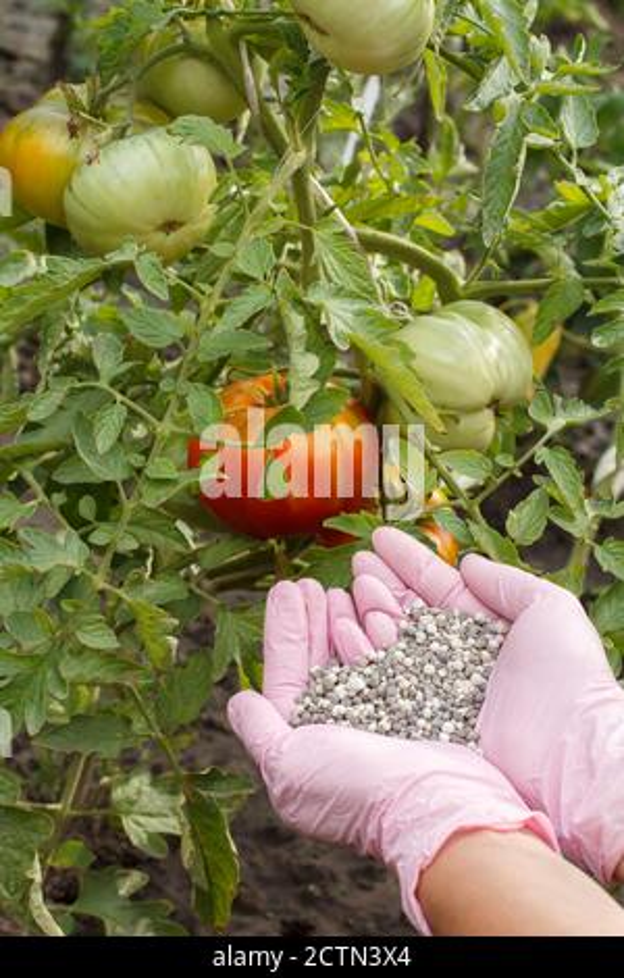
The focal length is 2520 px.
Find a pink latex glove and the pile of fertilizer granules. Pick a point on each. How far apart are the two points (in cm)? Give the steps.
Pink latex glove: pixel (362, 764), depth: about 119.5 cm
Pile of fertilizer granules: pixel (412, 681), depth: about 125.9 cm
Offset in the image plane: about 4.3 cm
Depth offset = 125.9 - 119.5 = 6.4 cm
Distance = sqrt(offset in the image plane^2 + depth offset^2) = sqrt(4.3^2 + 6.4^2) = 7.7 cm
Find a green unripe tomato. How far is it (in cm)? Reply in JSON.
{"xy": [142, 196], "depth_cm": 125.1}
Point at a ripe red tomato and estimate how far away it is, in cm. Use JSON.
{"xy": [288, 465], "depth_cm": 126.6}
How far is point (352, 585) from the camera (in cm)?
128.9
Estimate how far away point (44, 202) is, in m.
1.30
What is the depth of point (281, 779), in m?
1.21
